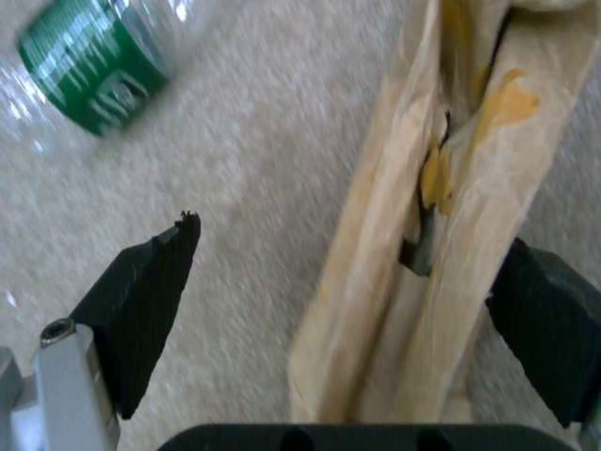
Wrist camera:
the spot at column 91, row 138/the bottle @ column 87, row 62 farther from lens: the spot at column 91, row 138
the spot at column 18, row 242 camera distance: 23.1 cm
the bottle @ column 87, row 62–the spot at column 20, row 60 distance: 3.8 cm
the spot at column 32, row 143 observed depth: 24.3 cm
